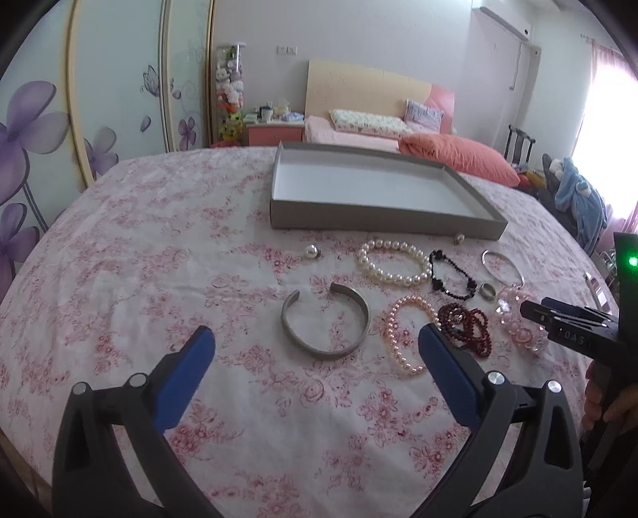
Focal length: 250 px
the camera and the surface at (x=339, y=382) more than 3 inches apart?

yes

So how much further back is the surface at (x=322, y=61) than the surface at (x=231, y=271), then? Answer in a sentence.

From the camera, the surface at (x=322, y=61) is more distant than the surface at (x=231, y=271) by 54.7 inches.

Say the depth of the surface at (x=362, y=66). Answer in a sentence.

The estimated depth of the surface at (x=362, y=66) from the camera is 64.8 inches.

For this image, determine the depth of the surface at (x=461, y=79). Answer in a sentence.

The estimated depth of the surface at (x=461, y=79) from the camera is 67.3 inches.

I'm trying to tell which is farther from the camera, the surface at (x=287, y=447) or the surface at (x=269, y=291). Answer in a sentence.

Between the surface at (x=287, y=447) and the surface at (x=269, y=291), the more distant from the lens is the surface at (x=269, y=291).

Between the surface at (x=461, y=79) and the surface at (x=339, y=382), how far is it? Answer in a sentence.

The distance of the surface at (x=339, y=382) from the surface at (x=461, y=79) is about 115.2 inches.

